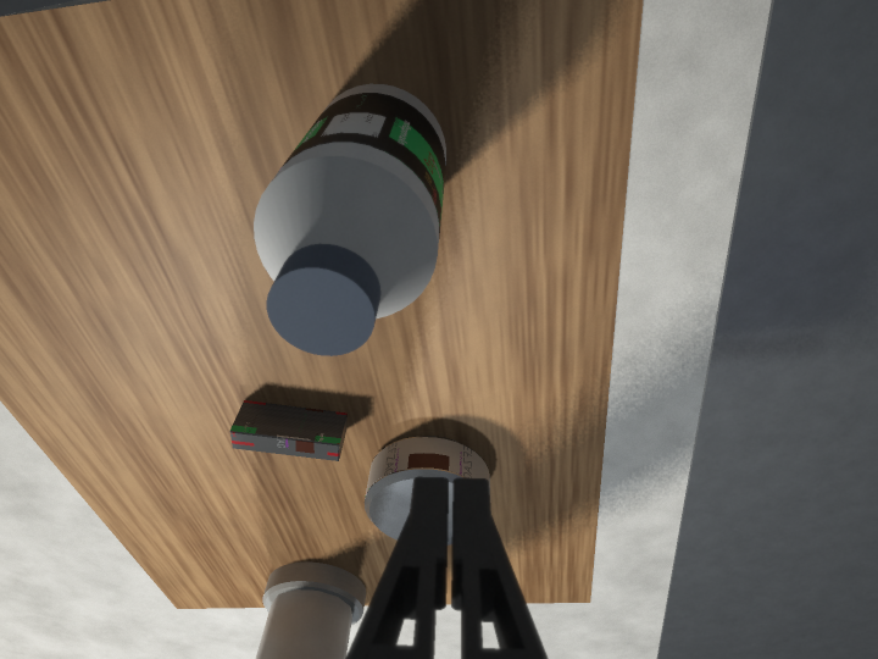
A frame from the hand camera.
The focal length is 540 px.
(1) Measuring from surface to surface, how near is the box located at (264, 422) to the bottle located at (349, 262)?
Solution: 14.3 cm
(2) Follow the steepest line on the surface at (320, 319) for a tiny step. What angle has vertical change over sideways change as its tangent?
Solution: 0 degrees
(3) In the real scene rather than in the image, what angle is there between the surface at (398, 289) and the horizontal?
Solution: 55 degrees
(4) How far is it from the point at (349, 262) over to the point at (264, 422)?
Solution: 22.3 cm
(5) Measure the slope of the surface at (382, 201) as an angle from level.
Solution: 55 degrees
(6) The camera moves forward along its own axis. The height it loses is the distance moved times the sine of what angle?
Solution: 53 degrees
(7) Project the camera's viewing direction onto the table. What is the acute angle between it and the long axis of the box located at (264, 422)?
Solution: 86 degrees
